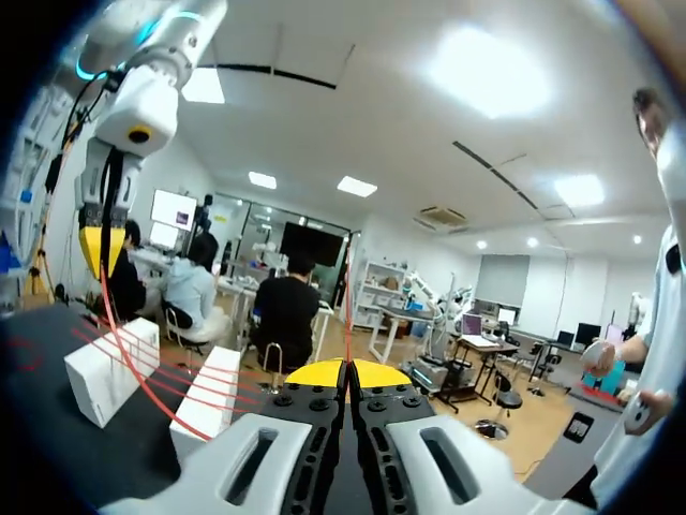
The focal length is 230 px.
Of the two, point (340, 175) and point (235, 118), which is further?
point (340, 175)

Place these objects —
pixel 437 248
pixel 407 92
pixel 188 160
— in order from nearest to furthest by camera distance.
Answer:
pixel 407 92
pixel 188 160
pixel 437 248

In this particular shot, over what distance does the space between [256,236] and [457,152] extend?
4.605 meters

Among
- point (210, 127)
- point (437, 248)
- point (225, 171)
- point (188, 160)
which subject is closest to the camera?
point (210, 127)

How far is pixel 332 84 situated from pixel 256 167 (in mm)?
2869

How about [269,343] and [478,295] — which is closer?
[269,343]

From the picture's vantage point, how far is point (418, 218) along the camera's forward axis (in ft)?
14.810

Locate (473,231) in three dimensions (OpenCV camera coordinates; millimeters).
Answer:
(2579, -645, 4152)

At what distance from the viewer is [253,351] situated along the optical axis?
2244 millimetres

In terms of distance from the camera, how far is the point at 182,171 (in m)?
3.184

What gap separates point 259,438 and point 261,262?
138.33 inches

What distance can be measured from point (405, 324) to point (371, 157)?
3.682 meters

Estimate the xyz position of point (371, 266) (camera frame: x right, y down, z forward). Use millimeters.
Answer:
(488, 91, 4852)

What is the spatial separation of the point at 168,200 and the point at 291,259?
170.0cm

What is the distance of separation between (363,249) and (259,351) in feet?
12.124

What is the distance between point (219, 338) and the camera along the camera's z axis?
5.027 feet

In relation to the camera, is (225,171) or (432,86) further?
(225,171)

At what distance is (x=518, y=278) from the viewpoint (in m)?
4.225

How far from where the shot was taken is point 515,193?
2.277 m

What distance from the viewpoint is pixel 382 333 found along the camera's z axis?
4.575 meters

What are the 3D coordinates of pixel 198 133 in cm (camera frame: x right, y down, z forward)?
(-243.5, -209.1, 262.8)

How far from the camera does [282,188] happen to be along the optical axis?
15.670 feet

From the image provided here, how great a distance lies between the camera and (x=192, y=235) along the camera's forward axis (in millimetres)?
2607
